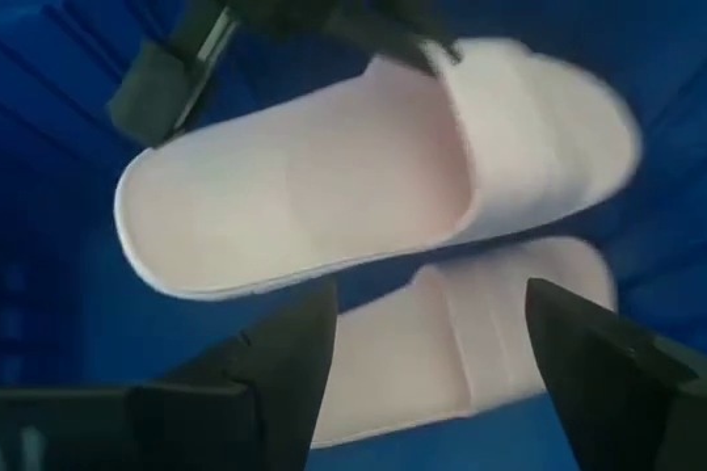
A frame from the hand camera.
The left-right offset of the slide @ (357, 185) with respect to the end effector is 2.8 centimeters left.
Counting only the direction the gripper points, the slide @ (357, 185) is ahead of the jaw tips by 10.1 centimeters.
